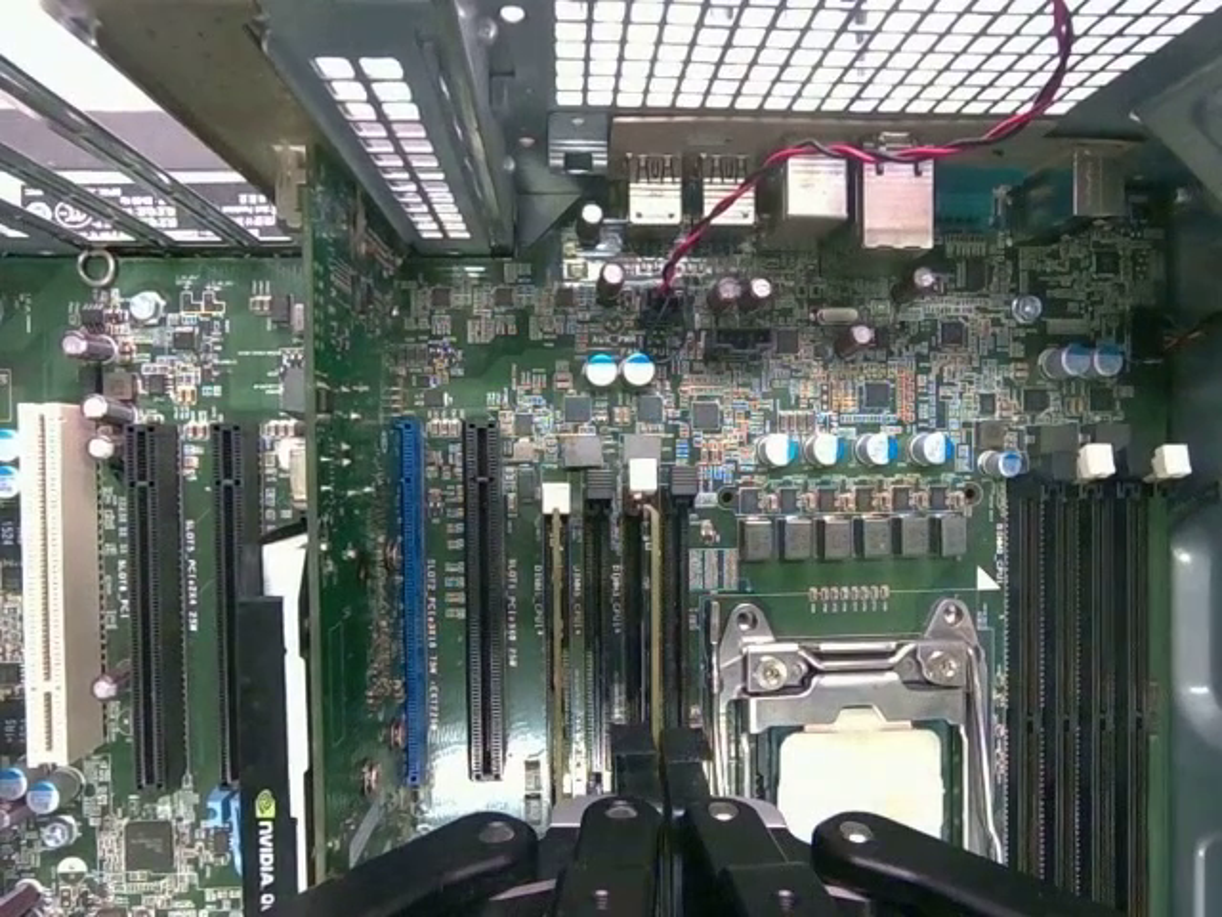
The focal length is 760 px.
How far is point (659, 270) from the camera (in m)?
0.20
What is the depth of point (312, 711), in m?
0.13
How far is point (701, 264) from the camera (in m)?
0.20
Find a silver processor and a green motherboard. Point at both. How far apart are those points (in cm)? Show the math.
Silver processor: at (860, 767), depth ≈ 19.4 cm
Green motherboard: at (841, 365), depth ≈ 20.0 cm
Difference in the image plane ≈ 10.4 cm
Depth difference = 20.0 − 19.4 = 0.6 cm
Distance = √(difference in the image plane² + depth difference²) = √(10.4² + 0.6²) = 10.4 cm
